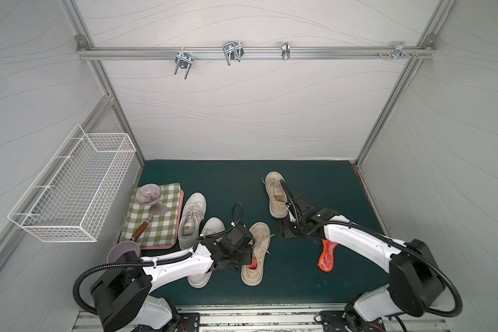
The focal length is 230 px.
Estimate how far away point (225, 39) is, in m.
0.805
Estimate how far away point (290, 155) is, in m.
1.236
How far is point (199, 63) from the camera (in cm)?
87.1
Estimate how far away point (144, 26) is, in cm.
77.6
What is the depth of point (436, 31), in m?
0.772
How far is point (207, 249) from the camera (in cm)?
59.8
